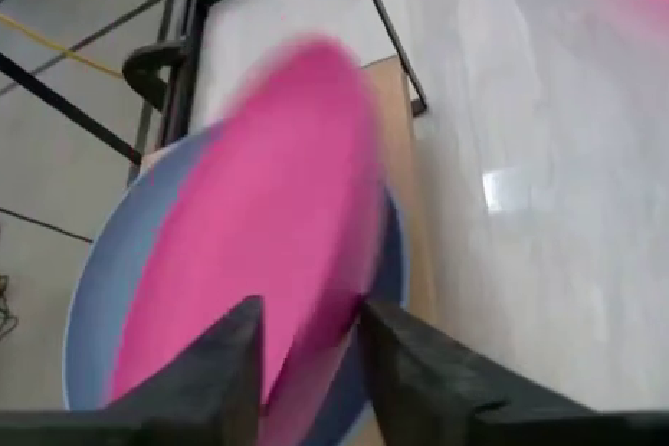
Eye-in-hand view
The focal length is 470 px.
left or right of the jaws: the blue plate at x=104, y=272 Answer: Left, judging by the image.
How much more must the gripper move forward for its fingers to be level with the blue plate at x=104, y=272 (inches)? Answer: 5.6 inches ahead.
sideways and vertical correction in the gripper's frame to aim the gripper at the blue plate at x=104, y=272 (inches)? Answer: Shift 4.1 inches left and 1.9 inches down.
